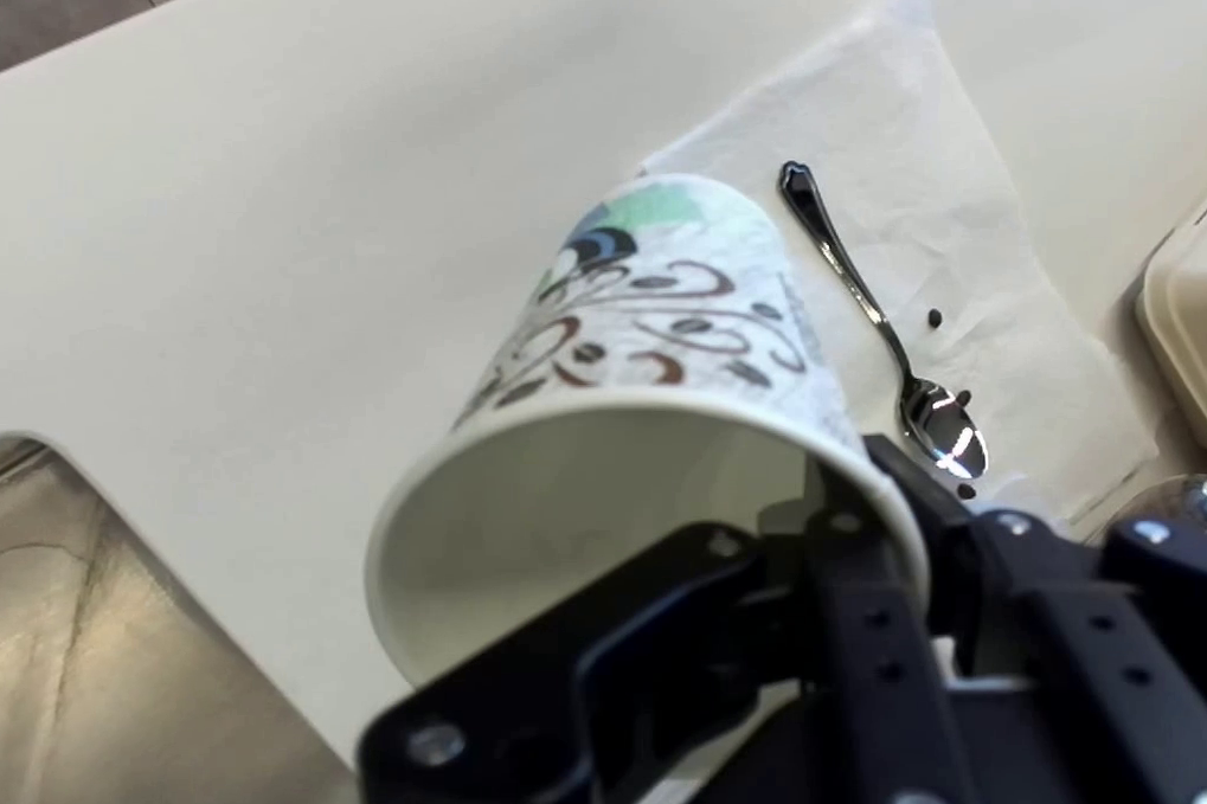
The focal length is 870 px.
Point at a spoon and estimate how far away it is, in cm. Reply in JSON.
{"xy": [941, 429], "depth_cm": 40.6}
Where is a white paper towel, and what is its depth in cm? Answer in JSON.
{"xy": [861, 111], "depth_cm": 40.2}
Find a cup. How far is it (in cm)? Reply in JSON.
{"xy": [704, 393], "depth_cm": 11.5}
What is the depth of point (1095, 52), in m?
0.484
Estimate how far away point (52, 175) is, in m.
0.260
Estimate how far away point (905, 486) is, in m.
0.150
